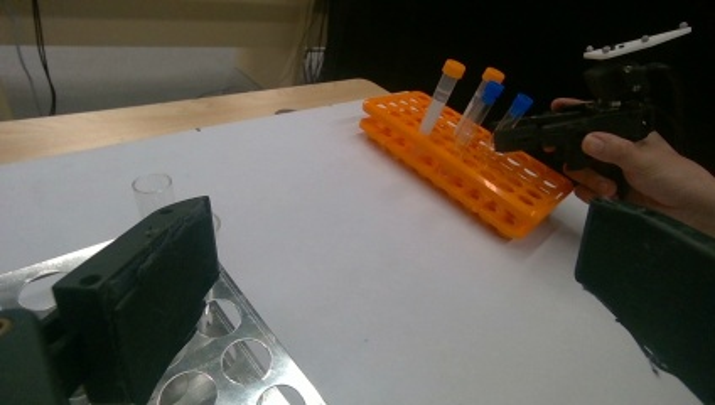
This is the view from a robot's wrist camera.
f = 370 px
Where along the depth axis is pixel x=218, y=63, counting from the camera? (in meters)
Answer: 2.168 m
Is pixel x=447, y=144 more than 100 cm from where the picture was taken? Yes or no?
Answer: no
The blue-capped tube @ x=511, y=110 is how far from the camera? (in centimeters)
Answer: 36.1 cm
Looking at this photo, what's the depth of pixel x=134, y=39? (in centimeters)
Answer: 132.4 cm
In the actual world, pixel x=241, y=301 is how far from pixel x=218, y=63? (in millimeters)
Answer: 2316 mm
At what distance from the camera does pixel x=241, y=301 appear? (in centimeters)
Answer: 16.3 cm
